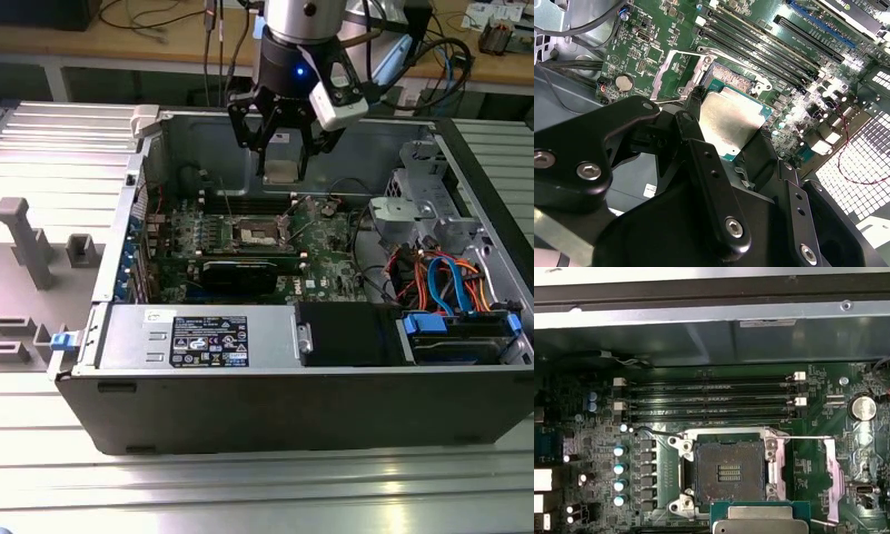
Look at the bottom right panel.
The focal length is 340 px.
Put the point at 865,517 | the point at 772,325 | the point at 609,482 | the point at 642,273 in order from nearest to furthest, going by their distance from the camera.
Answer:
1. the point at 772,325
2. the point at 865,517
3. the point at 609,482
4. the point at 642,273

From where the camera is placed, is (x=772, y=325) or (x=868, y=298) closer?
(x=868, y=298)

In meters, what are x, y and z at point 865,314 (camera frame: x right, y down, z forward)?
(0.065, -0.036, 0.138)

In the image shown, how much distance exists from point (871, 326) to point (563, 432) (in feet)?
0.848

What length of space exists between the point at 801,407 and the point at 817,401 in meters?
0.020

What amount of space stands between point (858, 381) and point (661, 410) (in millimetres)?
170

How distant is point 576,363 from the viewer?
27.9cm

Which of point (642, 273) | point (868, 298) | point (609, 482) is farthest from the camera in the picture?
point (642, 273)

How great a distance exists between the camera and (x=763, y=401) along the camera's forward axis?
285mm

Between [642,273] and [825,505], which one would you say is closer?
[825,505]

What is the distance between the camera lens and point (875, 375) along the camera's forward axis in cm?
27.6

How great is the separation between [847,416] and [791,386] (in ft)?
0.177

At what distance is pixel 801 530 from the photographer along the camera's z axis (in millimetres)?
140

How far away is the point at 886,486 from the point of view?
27.2 cm

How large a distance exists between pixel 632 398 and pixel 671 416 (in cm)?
3.6

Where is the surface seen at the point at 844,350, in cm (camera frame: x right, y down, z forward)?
(9.8, -3.7, 24.4)

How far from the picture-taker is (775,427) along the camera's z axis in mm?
284

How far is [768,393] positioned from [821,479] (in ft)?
0.276

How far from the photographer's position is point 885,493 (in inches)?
10.68

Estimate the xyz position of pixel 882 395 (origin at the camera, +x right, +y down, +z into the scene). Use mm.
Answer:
(144, -4, 276)

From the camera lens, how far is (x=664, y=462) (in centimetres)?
29.1

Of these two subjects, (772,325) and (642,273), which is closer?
(772,325)

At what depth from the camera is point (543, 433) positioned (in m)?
0.299
